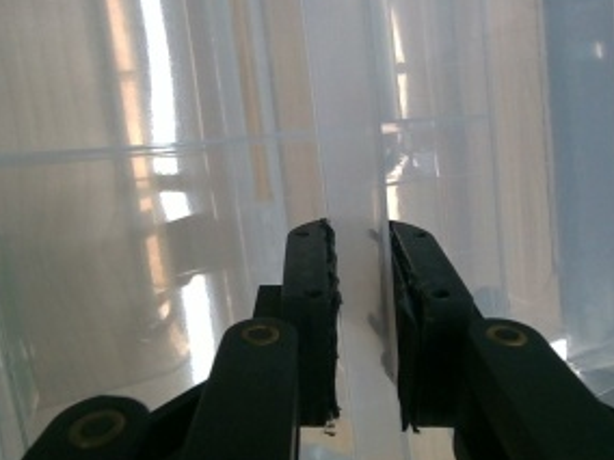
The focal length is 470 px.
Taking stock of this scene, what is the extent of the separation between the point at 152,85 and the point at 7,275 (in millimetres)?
113

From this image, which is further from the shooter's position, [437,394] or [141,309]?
[141,309]

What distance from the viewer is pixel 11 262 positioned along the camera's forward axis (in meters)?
0.222

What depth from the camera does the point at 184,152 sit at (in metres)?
0.239

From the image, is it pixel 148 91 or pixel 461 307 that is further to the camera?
pixel 148 91

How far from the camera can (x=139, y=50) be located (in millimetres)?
232

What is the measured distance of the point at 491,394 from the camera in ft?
0.202

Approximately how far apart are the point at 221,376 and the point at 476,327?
3.9 centimetres

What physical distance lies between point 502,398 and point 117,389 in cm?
21.7

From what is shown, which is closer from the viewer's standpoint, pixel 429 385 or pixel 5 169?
pixel 429 385

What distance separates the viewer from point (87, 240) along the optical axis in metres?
0.228

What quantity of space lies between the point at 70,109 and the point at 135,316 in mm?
104

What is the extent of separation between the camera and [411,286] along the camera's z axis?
8.4cm

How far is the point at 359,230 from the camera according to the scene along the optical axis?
0.104 meters

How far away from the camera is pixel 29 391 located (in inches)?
8.80

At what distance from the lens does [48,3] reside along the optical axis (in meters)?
0.223

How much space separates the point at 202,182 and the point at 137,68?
0.064m

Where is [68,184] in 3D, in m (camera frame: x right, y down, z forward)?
(-0.113, -0.022, 0.225)

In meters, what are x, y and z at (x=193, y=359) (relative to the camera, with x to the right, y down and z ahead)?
(-0.057, 0.066, 0.240)

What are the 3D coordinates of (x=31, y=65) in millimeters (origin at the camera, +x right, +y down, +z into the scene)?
(-128, -77, 221)
